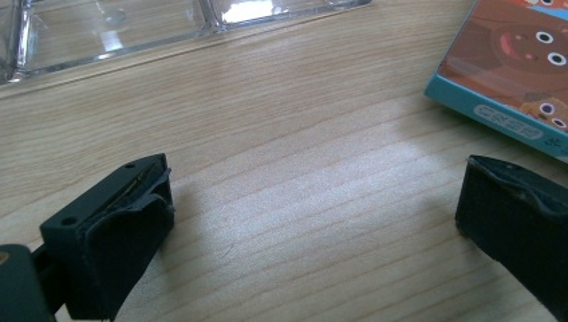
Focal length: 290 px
(1) What's the distance from my viewpoint to the spot at pixel (149,130)?
A: 109 mm
B: 367 mm
C: 200 mm
D: 59 mm
Solution: A
(2) In this picture, how far from the camera is the spot at pixel (405,58)?
A: 419 mm
B: 227 mm
C: 123 mm
D: 66 mm
Solution: C
(3) How far from the spot at pixel (405,58) is the spot at pixel (418,129)?
A: 15 mm
B: 23 mm
C: 54 mm
D: 35 mm
Solution: D
(4) By how much does the camera's distance to the spot at pixel (261,152) exceed its distance to the spot at pixel (133,205)?
A: 97 mm
B: 38 mm
C: 24 mm
D: 61 mm
Solution: B
(5) Compute the norm of the vector from the spot at pixel (261,152) to the spot at pixel (555,124).
A: 45 mm
B: 90 mm
C: 22 mm
Solution: B
(6) Which of the spot at pixel (418,129) and the spot at pixel (78,38) is at the front, depth-wise?
A: the spot at pixel (78,38)
B: the spot at pixel (418,129)
Solution: B
(7) Depth reading at the spot at pixel (555,124)?
A: 129 mm
B: 195 mm
C: 85 mm
Solution: C
(8) In three-dimensional space, how far apart are the spot at pixel (78,38) and the spot at pixel (149,130)?
A: 64 mm
B: 94 mm
C: 137 mm
Solution: A
